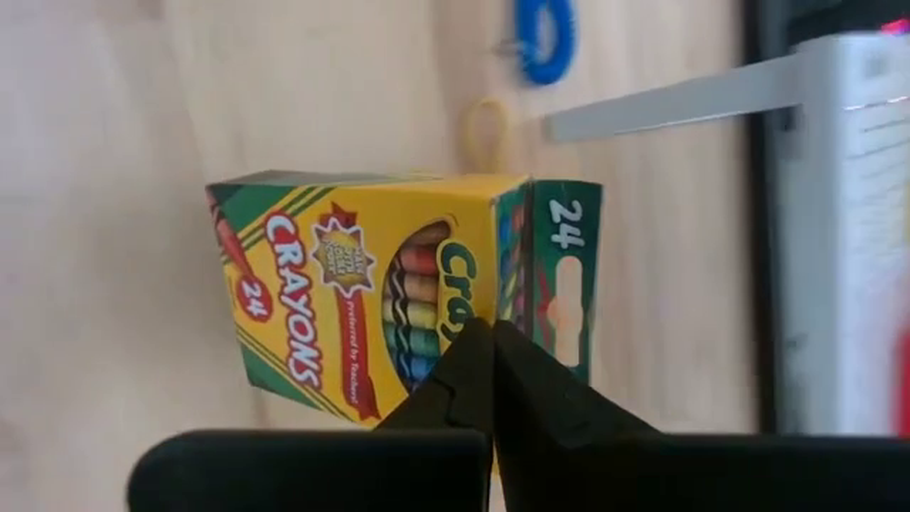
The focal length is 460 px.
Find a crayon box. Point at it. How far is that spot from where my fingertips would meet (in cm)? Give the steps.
Where the fingertips would meet: pixel (495, 337), depth ≈ 10.9 cm
Crayon box: pixel (367, 256), depth ≈ 11.5 cm
Ahead = object depth − fingertip depth = 11.5 − 10.9 = 0.6 cm
Right of the fingertips ≈ -3.1 cm
Down from the fingertips ≈ -1.9 cm
Total distance = √(ahead² + right² + down²) = √(0.6² + (-3.1)² + (-1.9)²) = 3.7 cm
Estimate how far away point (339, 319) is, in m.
0.13
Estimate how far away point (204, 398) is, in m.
0.18
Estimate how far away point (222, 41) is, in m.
0.17
